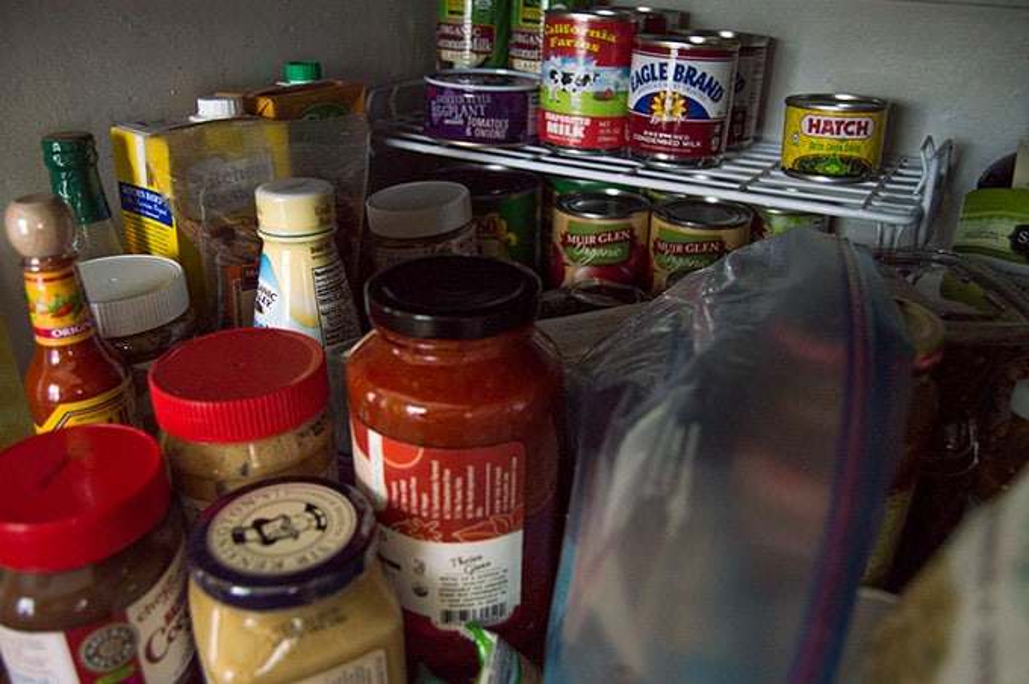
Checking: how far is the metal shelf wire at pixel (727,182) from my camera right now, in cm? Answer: 79.9 cm
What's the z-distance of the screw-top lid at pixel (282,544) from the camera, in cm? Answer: 53.5 cm
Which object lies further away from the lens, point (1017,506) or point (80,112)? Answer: point (80,112)
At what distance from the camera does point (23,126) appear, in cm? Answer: 69.5 cm
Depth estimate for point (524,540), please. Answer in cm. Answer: 60.0 cm
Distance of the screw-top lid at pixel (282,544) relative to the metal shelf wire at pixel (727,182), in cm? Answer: 40.2 cm
